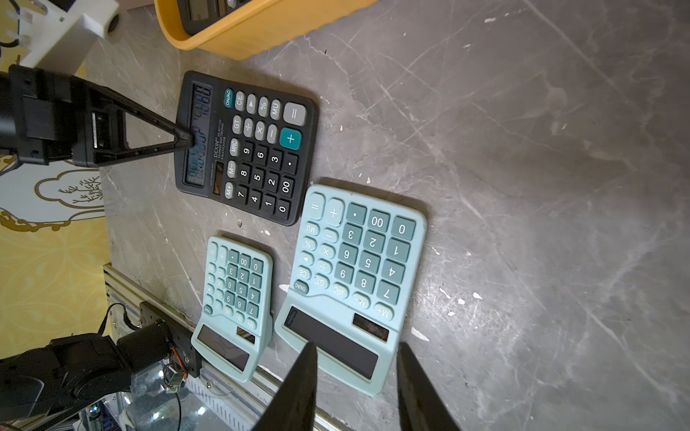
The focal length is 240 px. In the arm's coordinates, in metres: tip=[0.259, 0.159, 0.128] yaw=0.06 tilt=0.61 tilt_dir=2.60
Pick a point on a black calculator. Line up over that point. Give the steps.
Black calculator: at (245, 165)
Where the gripper would land: (428, 262)
Gap right in the picture ≈ -0.193 m
Gap up in the picture ≈ 0.079 m
Picture right, in the arm's axes = (cos(yaw), sin(yaw)) = (cos(0.06), sin(0.06)) = (0.998, 0.060)
Picture up, in the arm's axes = (-sin(yaw), cos(yaw)) = (-0.060, 0.998)
Move = gap right × picture right + gap up × picture up = -0.193 × (0.998, 0.060) + 0.079 × (-0.060, 0.998) = (-0.197, 0.067) m
Goal = tip + move = (0.259, 0.159) + (-0.197, 0.067) = (0.062, 0.226) m
Length of the move = √((-0.197)² + 0.067²) = 0.208 m
Lined up before moving (within 0.02 m)? 0.208 ≥ 0.02, so no
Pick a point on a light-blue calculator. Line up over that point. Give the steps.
Light-blue calculator: at (360, 240)
Where the gripper would land: (428, 262)
Gap right in the picture ≈ -0.054 m
Gap up in the picture ≈ 0.015 m
Picture right, in the arm's axes = (cos(yaw), sin(yaw)) = (cos(0.06), sin(0.06)) = (0.998, 0.060)
Picture up, in the arm's axes = (-sin(yaw), cos(yaw)) = (-0.060, 0.998)
Move = gap right × picture right + gap up × picture up = -0.054 × (0.998, 0.060) + 0.015 × (-0.060, 0.998) = (-0.055, 0.012) m
Goal = tip + move = (0.259, 0.159) + (-0.055, 0.012) = (0.204, 0.171) m
Length of the move = √((-0.055)² + 0.012²) = 0.056 m
Lined up before moving (within 0.02 m)? 0.056 ≥ 0.02, so no
